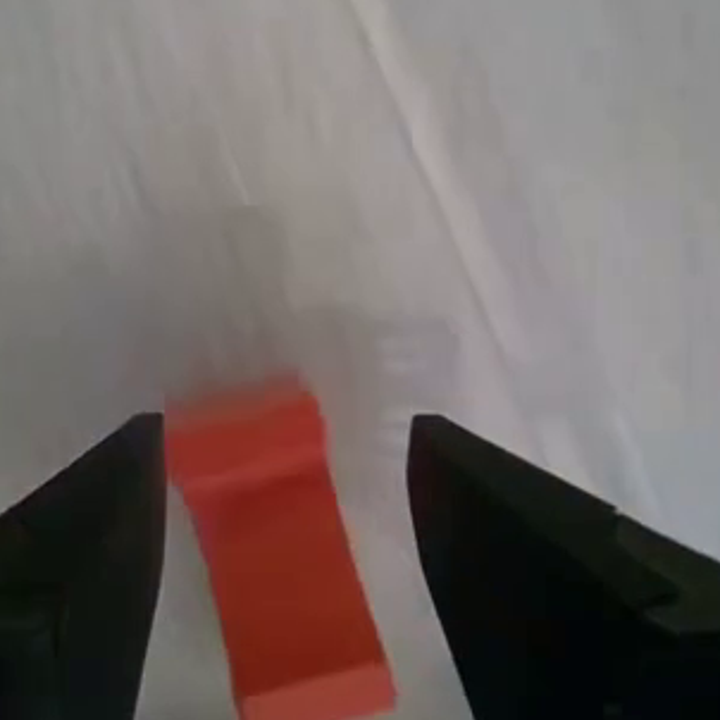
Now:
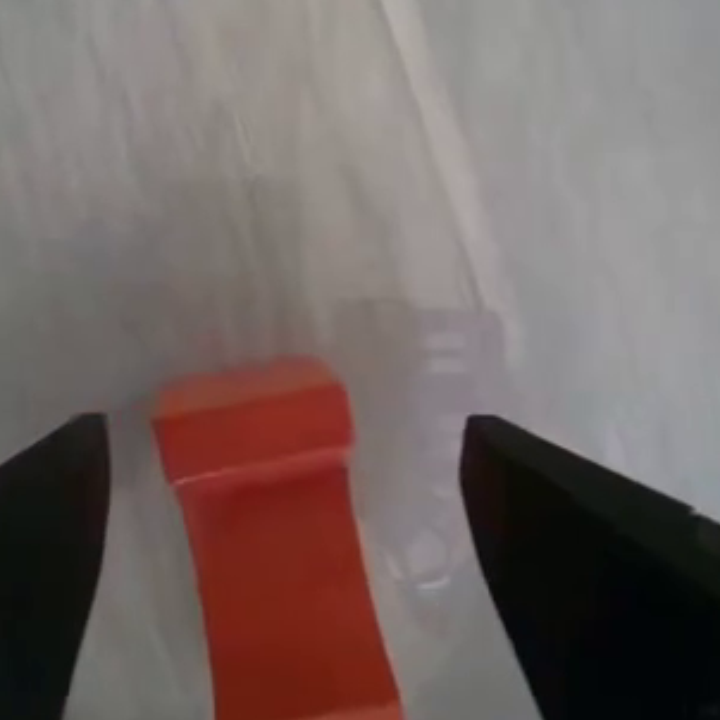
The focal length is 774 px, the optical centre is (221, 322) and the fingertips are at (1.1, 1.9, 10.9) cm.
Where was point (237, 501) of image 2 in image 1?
[235, 501]
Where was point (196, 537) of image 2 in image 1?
[203, 534]
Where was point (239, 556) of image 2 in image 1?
[241, 546]
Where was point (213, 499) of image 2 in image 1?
[215, 501]
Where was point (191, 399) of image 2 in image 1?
[189, 413]
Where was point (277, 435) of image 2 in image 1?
[266, 439]
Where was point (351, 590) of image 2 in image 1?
[339, 568]
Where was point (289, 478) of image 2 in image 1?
[278, 477]
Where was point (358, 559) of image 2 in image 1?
[345, 544]
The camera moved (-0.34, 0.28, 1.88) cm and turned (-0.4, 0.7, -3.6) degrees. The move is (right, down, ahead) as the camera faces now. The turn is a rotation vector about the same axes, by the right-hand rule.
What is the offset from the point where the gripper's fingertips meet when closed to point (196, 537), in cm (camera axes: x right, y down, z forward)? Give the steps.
Same point in image 1: (203, 534)
Lens distortion: small
Corrected for the turn = (203, 534) rotated by (0.4, -0.7, 3.6) degrees = (180, 526)
Parallax in x = 180 − 196 = -16 px
Pixels from centre = 180 − 221 = -41 px
Depth = (focal length × move right − pixels from centre × move ahead) / parallax = (774 × (-0.34) − (-41) × 1.88) / (-16) = (-263.16 − (-77.08)) / (-16) = -186.08 / (-16) = 11.6 cm
Right of the camera = (x − centre x) × depth / focal length = (196 − 221) × 11.6 / 774 = -0.4 cm
Down from the camera = (y − centre y) × depth / focal length = (537 − 322) × 11.6 / 774 = 3.2 cm
Offset = (right, down, depth) − fingertips = (-0.4, 3.2, 11.6) − (1.1, 1.9, 10.9) = (-1.5, 1.3, 0.7) cm
Between the fingers? maybe
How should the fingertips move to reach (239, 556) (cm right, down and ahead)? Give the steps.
Same point in image 1: (241, 546)
Lens distortion: small
Corrected for the turn = (241, 546) rotated by (0.4, -0.7, 3.6) degrees = (218, 541)
Parallax in x = 218 − 239 = -21 px
Pixels from centre = 218 − 221 = -3 px
Depth = (focal length × move right − pixels from centre × move ahead) / parallax = (774 × (-0.34) − (-3) × 1.88) / (-21) = (-263.16 − (-5.64)) / (-21) = -257.52 / (-21) = 12.3 cm
Right of the camera = (x − centre x) × depth / focal length = (239 − 221) × 12.3 / 774 = 0.3 cm
Down from the camera = (y − centre y) × depth / focal length = (556 − 322) × 12.3 / 774 = 3.7 cm
Offset = (right, down, depth) − fingertips = (0.3, 3.7, 12.3) − (1.1, 1.9, 10.9) = (-0.8, 1.8, 1.4) cm
Between the fingers? no
